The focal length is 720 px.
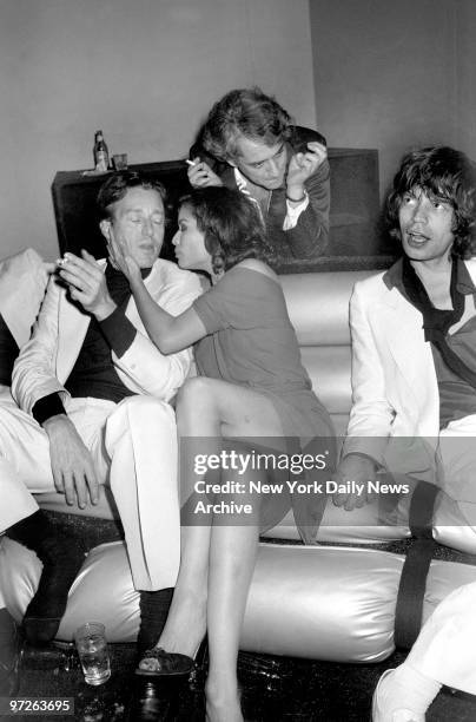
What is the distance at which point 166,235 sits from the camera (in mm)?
2316

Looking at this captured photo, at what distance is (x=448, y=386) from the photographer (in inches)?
59.1

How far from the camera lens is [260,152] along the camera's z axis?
70.8 inches

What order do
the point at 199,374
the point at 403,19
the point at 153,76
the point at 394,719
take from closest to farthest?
1. the point at 394,719
2. the point at 199,374
3. the point at 403,19
4. the point at 153,76

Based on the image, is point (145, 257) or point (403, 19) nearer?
point (145, 257)

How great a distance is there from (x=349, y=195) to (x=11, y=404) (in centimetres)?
171

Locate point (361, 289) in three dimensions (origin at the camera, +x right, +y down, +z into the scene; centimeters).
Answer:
(28, -16, 163)

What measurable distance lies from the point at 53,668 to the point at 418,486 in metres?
0.82

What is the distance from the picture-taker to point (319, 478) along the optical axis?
4.82ft

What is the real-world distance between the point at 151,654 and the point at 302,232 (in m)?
1.10

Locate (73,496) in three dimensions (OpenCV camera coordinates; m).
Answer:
(-0.36, 0.29, 1.57)

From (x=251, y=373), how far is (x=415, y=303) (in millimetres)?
381

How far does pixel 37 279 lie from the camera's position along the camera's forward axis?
189 cm

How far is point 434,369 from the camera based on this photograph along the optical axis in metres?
1.51

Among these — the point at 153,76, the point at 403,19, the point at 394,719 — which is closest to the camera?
the point at 394,719

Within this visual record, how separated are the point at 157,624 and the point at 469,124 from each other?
6.37 feet

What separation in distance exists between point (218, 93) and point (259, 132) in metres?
1.86

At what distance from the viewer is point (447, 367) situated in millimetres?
1505

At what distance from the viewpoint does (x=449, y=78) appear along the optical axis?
2594mm

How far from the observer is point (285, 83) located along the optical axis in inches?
139

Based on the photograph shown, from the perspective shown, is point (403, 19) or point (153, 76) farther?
point (153, 76)

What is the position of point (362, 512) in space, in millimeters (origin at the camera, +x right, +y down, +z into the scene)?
(254, 309, 1476)

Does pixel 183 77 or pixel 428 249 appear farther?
pixel 183 77
